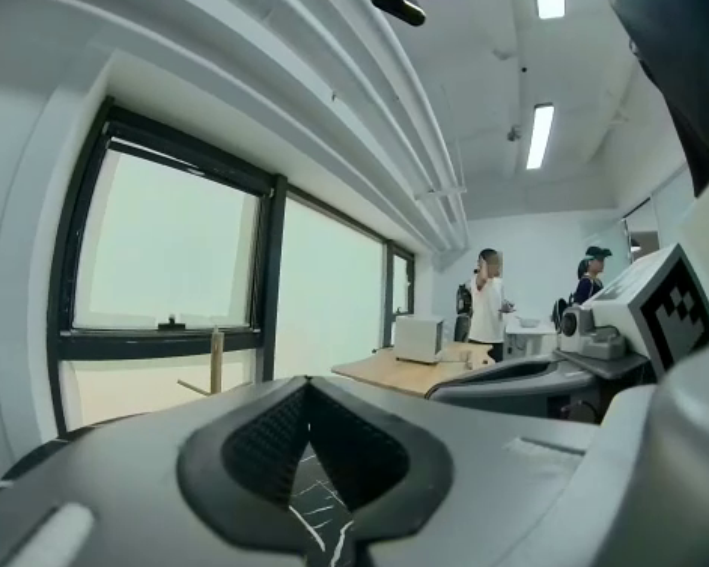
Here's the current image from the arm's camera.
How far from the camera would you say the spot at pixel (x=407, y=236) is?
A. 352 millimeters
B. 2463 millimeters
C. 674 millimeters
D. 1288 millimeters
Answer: B
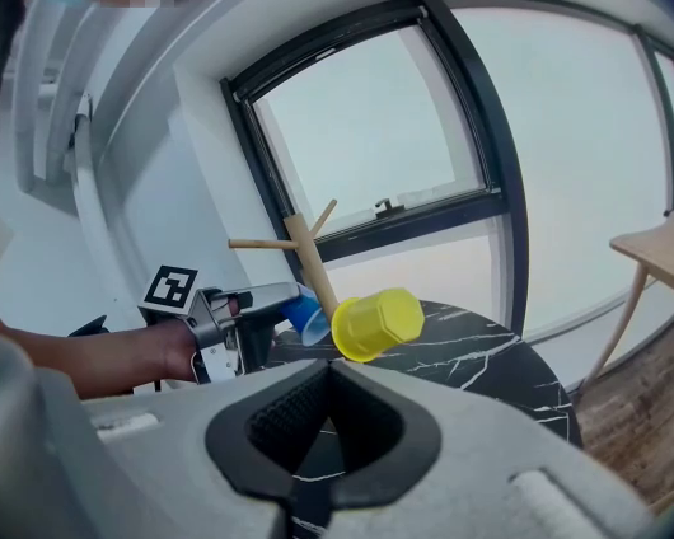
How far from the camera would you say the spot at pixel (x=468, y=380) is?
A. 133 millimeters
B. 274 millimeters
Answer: B
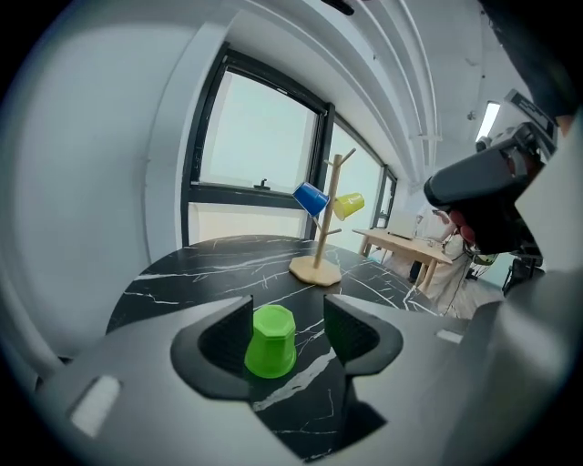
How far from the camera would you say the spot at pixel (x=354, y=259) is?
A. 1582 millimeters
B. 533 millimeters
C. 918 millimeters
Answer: B
